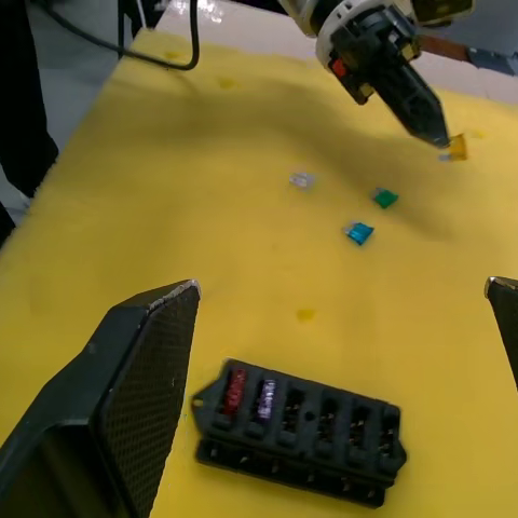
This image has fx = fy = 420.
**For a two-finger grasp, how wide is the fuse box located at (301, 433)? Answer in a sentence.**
For the fuse box located at (301, 433), the width is 1.8 inches.

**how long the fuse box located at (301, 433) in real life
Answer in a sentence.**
From one end to the other, the fuse box located at (301, 433) is roughly 4.0 inches.

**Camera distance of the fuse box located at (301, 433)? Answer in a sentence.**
The z-distance from the camera to the fuse box located at (301, 433) is 7.3 inches.

